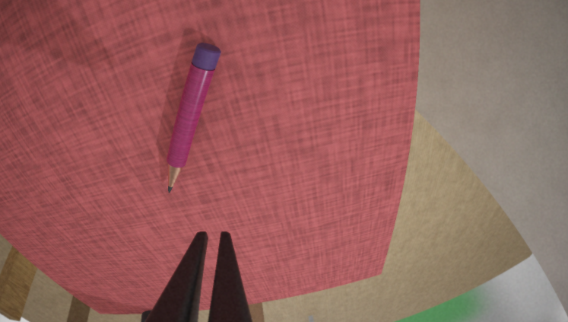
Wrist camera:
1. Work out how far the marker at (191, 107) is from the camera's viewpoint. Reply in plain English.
Seen from the camera, the marker at (191, 107) lies at a depth of 175 millimetres.
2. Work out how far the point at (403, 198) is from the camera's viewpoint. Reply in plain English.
Seen from the camera, the point at (403, 198) lies at a depth of 1649 millimetres.
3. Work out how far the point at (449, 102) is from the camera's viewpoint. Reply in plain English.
Seen from the camera, the point at (449, 102) lies at a depth of 602 millimetres.
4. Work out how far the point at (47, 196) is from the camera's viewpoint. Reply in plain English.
Seen from the camera, the point at (47, 196) lies at a depth of 218 millimetres.
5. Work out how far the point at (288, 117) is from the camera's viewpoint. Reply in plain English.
Seen from the camera, the point at (288, 117) lies at a depth of 212 millimetres.
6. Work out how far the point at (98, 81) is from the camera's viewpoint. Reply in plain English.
Seen from the camera, the point at (98, 81) lies at a depth of 164 millimetres.
